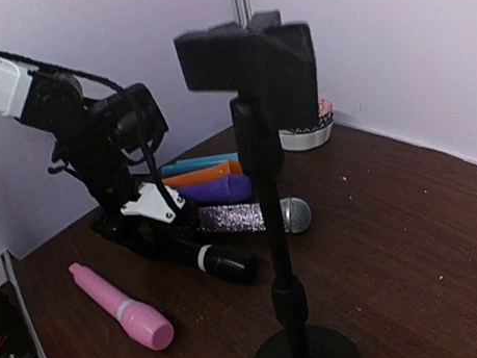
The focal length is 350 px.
Which way must the smooth pink mic at [141, 321] move to reach the microphone at [229, 263], left or right? -> right
Which vertical direction in the frame gets the microphone at [229, 263] over to the smooth pink mic at [141, 321]? -> down
Can you confirm whether the microphone at [229, 263] is narrower than 2.6 centimeters? True or false? -> false
